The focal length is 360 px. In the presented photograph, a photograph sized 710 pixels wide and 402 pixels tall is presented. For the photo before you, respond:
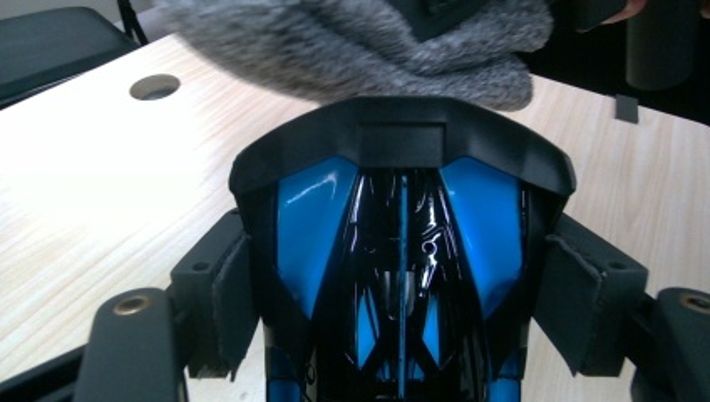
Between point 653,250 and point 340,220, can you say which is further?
point 653,250

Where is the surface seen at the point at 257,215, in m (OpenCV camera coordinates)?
(-0.020, 0.003, 0.073)

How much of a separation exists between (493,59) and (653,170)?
28.2cm

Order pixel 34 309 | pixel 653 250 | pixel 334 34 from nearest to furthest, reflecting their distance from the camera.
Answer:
pixel 334 34 → pixel 34 309 → pixel 653 250

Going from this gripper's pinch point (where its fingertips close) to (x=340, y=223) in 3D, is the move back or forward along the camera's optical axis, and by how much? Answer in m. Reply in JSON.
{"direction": "back", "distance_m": 0.044}

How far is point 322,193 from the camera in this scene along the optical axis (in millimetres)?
70

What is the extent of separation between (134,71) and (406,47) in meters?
0.394

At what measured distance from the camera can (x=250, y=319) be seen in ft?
0.249

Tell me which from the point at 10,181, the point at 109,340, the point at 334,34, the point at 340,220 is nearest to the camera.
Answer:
the point at 109,340

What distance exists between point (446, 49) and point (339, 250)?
8.3 centimetres

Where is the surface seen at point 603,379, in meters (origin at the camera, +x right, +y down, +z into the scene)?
(0.138, 0.099, 0.201)

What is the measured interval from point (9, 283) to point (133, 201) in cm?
8.6

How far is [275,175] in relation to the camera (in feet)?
0.231

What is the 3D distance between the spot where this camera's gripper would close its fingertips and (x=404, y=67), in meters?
0.052

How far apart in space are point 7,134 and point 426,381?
0.421m

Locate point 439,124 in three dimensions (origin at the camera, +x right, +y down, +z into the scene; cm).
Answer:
(1.5, -1.4, 6.7)

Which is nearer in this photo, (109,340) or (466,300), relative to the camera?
(109,340)

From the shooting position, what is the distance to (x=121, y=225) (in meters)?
0.262

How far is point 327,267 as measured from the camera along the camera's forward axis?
0.071 meters

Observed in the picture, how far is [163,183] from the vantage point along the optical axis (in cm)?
29.0

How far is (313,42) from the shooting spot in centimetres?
10.5

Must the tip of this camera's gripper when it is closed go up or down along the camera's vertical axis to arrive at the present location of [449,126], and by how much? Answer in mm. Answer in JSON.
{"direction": "up", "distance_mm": 21}

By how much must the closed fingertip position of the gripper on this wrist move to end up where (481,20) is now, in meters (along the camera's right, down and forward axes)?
(0.032, -0.067, 0.006)

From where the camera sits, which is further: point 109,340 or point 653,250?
point 653,250

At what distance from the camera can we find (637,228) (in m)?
0.271

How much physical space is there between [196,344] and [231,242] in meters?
0.019

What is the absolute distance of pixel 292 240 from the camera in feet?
0.236
